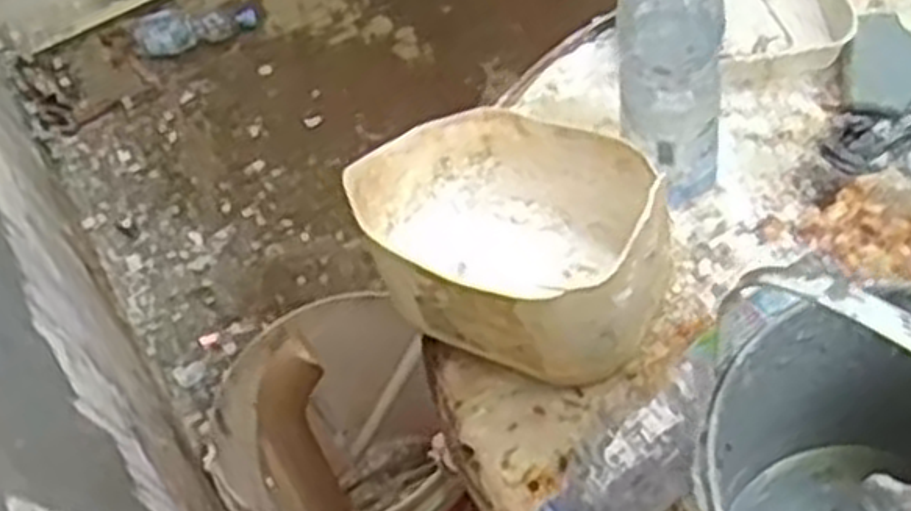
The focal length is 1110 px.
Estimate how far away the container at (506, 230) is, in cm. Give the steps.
Opposite edges: (352, 215), (671, 217)
Physical span: about 20.0 cm
Span in the image = sqrt((671 - 352)^2 + (217 - 215)^2) = 319 px
Distance from the camera = focal length * physical span / span in the image = 1110 * 20.0 / 319 = 69.6 cm
